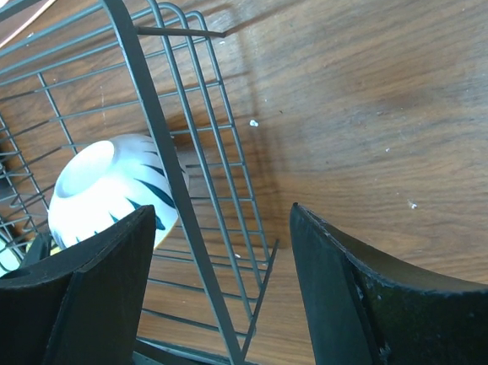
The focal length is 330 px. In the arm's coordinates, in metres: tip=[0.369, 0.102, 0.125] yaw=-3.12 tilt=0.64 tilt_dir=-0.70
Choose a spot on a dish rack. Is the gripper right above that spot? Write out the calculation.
Dish rack: at (110, 70)
Spot straight below the gripper: (299, 131)
Offset right in the image ≈ -0.174 m
Offset up in the image ≈ 0.027 m
Image right, in the arm's axes = (cos(yaw), sin(yaw)) = (cos(-3.12), sin(-3.12)) = (-1.000, -0.022)
Image up, in the arm's axes = (-sin(yaw), cos(yaw)) = (0.022, -1.000)
Move = offset right × image right + offset up × image up = -0.174 × (-1.000, -0.022) + 0.027 × (0.022, -1.000) = (0.175, -0.023) m
Target = tip + move = (0.369, 0.102) + (0.175, -0.023) = (0.544, 0.079) m
Distance to move = √(0.175² + (-0.023)²) = 0.177 m
Lined up (within 0.02 m)? 0.177 ≥ 0.02, so no
